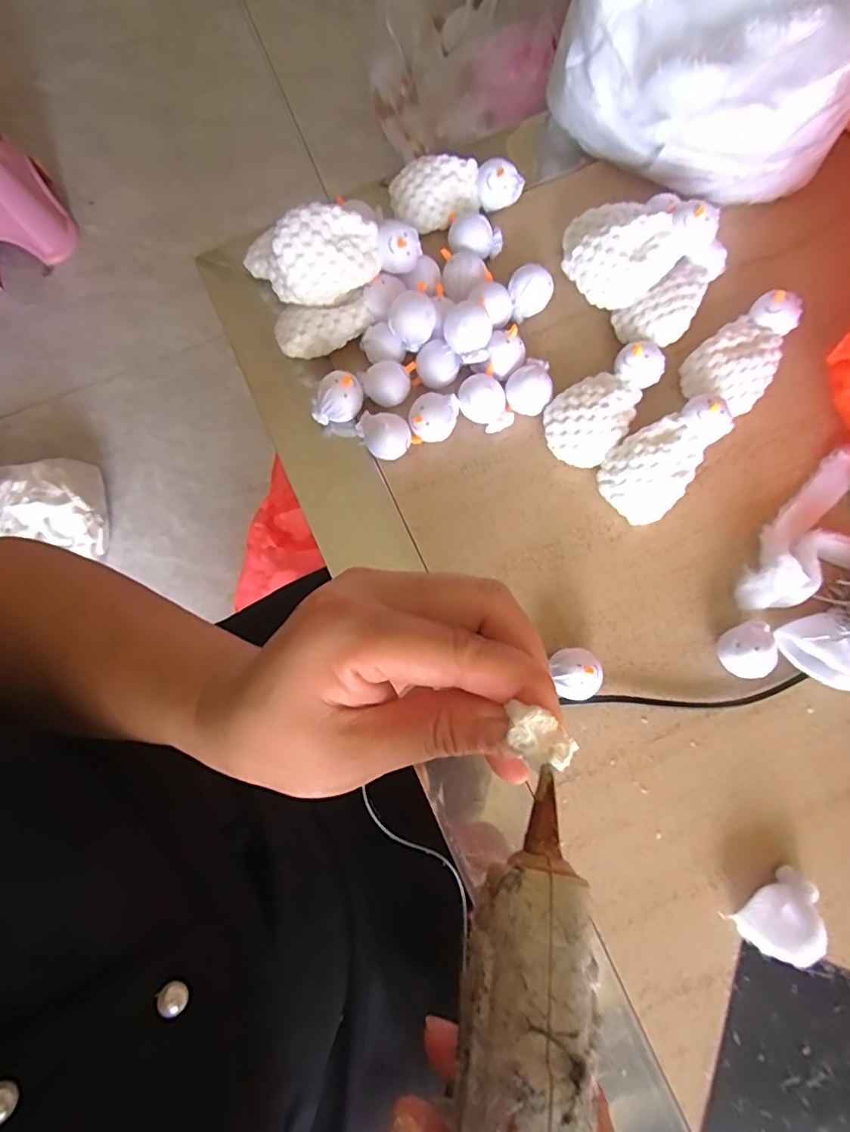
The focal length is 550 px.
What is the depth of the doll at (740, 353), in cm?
30.6
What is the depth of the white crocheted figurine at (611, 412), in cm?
30.0
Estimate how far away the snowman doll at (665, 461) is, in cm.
29.1
